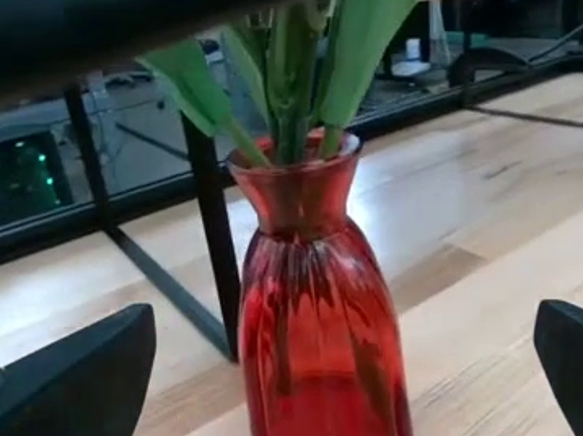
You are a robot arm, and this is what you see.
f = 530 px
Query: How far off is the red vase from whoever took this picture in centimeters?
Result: 15.0 cm
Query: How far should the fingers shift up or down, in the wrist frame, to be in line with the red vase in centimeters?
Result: 2.9 cm down
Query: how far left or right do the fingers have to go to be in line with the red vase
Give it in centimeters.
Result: 0.5 cm to the left
